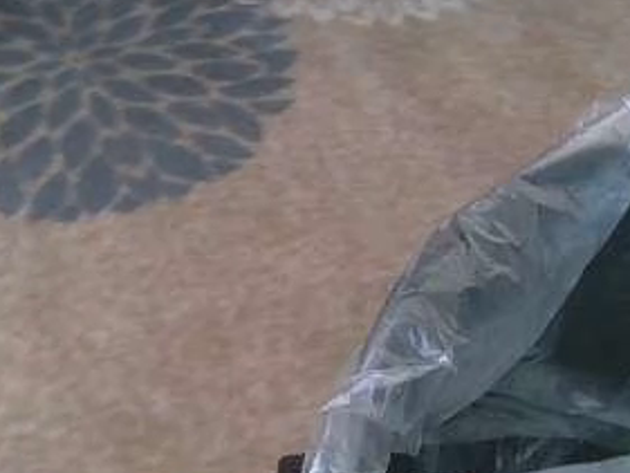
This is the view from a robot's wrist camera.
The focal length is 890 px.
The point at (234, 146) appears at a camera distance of 69.7 centimeters.
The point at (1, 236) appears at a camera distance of 61.7 centimeters.
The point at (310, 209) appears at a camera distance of 65.8 centimeters.
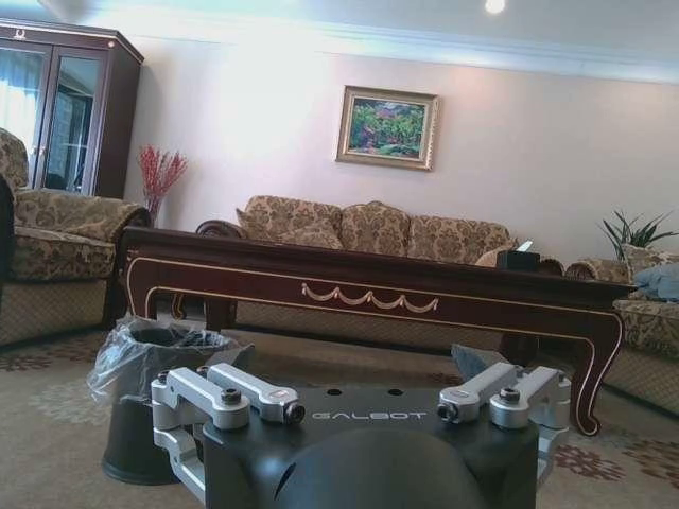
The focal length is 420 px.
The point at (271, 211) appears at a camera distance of 320.5 centimeters.
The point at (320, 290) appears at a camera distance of 139.5 centimeters.
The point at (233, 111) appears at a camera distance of 356.7 centimeters.
